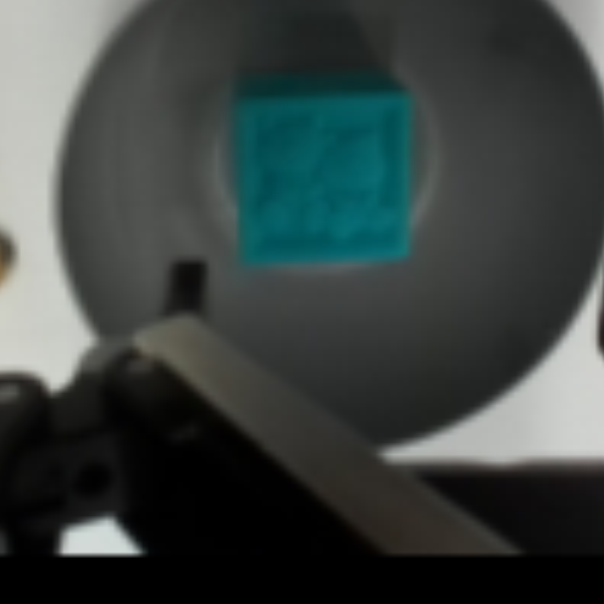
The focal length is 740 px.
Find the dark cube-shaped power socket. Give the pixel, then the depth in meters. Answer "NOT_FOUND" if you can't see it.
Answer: NOT_FOUND
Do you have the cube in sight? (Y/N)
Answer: Y
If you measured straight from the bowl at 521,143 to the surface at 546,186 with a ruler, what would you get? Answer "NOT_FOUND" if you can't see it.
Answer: approximately 0.017 meters
